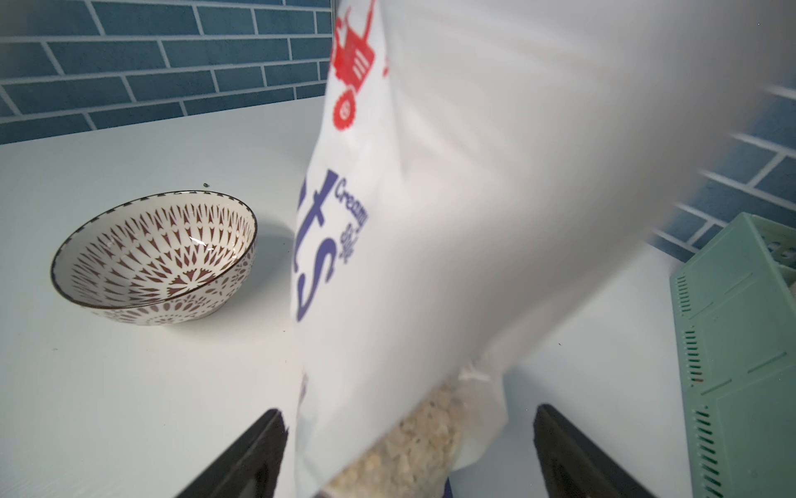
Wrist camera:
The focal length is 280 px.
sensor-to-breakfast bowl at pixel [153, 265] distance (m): 0.231
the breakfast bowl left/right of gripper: left
